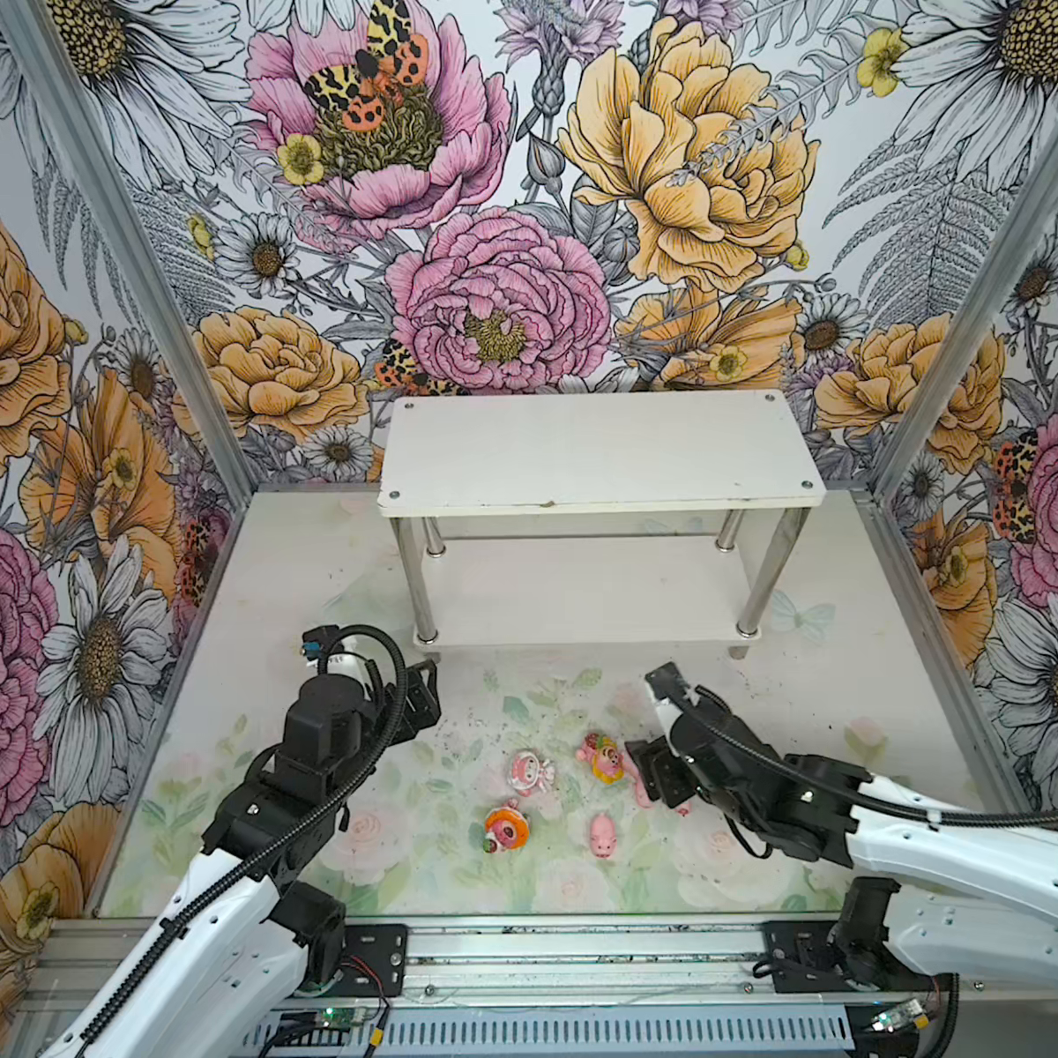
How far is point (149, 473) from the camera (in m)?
0.96
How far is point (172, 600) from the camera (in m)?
1.03
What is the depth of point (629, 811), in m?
0.86
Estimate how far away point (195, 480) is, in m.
1.09
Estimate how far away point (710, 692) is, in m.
0.68
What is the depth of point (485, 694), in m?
0.97
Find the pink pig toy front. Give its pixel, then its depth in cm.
(603, 835), 82.3 cm
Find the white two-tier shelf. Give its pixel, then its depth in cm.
(644, 518), 117.0 cm
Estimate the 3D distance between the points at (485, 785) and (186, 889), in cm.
43.1
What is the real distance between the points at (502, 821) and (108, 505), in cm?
64.7
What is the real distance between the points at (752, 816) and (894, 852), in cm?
11.0
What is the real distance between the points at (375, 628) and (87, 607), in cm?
45.2
